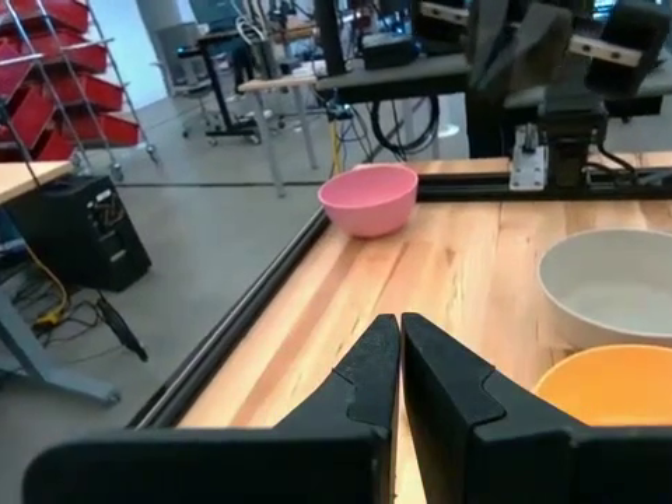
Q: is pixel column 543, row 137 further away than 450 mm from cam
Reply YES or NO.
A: YES.
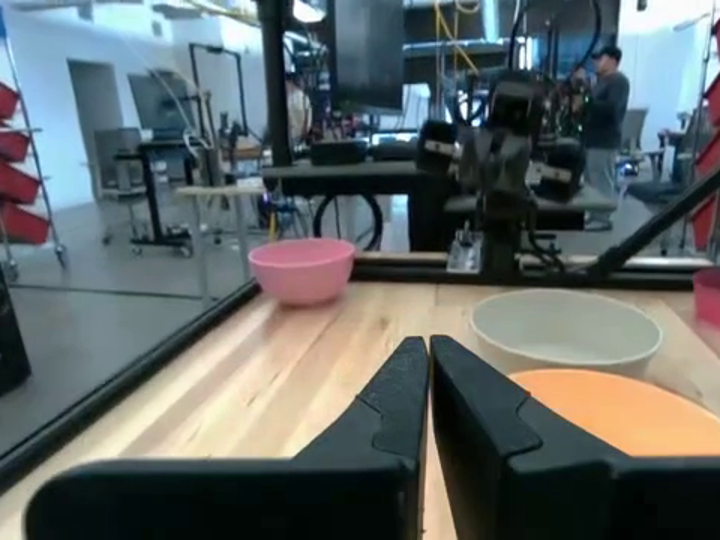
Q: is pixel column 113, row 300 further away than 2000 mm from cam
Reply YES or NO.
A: YES.
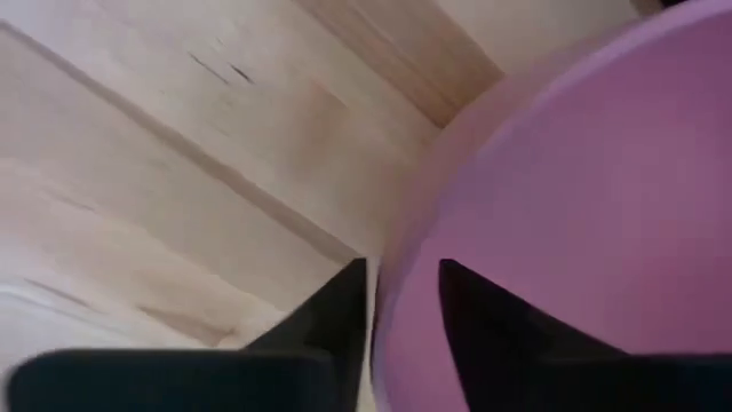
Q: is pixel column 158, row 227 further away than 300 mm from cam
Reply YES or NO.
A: NO.
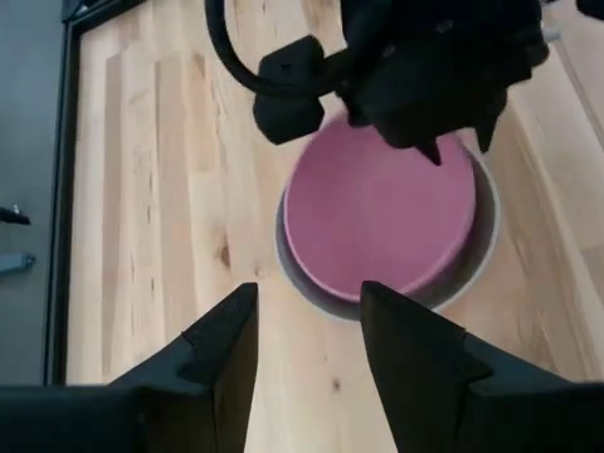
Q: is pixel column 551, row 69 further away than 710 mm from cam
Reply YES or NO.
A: NO.
